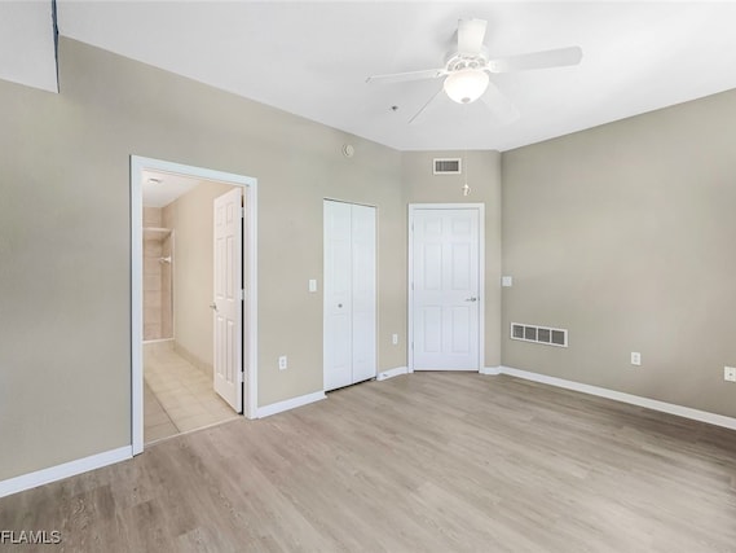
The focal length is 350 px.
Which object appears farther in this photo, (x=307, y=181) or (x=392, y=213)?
(x=392, y=213)

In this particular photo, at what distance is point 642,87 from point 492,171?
5.77 feet

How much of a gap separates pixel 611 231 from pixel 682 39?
176 centimetres

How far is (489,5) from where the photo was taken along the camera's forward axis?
1906mm

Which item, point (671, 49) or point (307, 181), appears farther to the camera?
point (307, 181)

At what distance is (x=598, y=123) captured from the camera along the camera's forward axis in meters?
3.47

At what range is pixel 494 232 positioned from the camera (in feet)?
14.3

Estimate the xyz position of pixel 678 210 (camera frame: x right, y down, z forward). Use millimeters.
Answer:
(2834, -601, 3025)

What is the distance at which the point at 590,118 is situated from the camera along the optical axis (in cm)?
335

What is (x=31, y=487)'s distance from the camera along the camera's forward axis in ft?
7.22

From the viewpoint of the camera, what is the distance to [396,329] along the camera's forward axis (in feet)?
14.4

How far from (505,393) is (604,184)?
243cm

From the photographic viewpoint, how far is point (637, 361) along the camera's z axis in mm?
3289

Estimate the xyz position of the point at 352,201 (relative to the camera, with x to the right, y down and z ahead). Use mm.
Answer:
(-164, -844, 3924)

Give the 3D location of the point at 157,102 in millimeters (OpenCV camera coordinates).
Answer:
(-1545, -1277, 2648)

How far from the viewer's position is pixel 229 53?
2454 millimetres

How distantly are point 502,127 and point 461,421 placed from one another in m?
2.96

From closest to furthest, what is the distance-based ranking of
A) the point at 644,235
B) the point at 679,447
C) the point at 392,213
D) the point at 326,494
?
the point at 326,494, the point at 679,447, the point at 644,235, the point at 392,213

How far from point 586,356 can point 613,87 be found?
260cm

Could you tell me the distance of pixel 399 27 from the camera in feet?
6.95

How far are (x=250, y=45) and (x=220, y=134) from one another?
812 millimetres

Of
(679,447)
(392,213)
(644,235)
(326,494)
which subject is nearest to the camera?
(326,494)

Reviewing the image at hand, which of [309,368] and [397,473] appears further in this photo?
[309,368]
